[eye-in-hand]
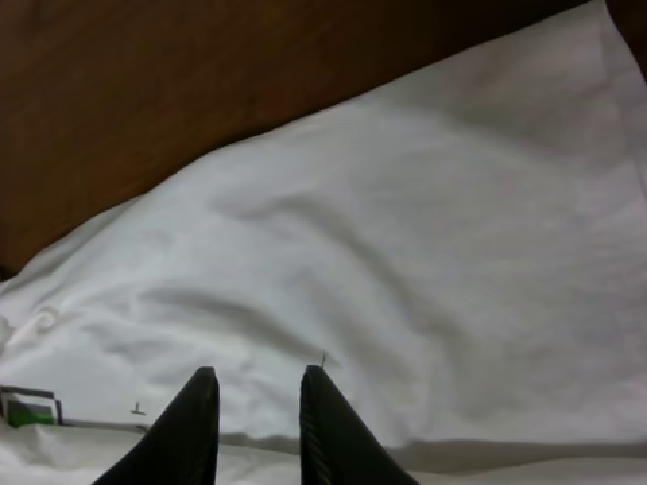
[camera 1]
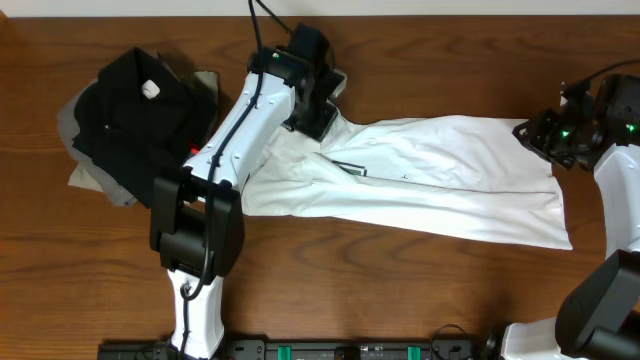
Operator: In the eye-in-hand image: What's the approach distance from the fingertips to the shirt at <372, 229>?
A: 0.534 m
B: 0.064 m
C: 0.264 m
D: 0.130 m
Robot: D
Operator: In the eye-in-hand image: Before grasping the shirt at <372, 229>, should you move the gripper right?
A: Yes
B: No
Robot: A
